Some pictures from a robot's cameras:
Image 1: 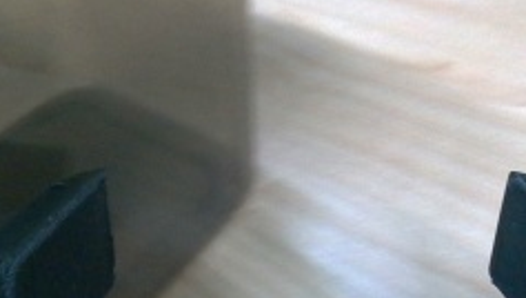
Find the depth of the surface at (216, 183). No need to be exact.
187 mm

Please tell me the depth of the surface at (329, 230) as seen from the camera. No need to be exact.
166 mm

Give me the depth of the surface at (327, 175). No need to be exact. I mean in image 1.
184 mm

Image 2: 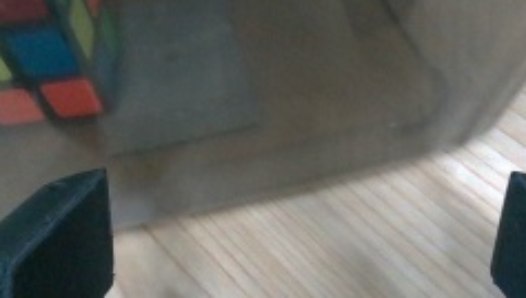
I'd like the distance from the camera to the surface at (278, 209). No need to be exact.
135 mm

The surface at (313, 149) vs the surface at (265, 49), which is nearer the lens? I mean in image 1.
The surface at (313, 149)

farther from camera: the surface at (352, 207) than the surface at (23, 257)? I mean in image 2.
Yes

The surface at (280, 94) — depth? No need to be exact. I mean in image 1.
222 mm

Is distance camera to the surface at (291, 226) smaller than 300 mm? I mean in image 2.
Yes

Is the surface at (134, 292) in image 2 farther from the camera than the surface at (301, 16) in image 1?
No

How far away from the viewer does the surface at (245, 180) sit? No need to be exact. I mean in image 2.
131 mm

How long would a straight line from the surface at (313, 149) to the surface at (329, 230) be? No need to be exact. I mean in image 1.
39 mm

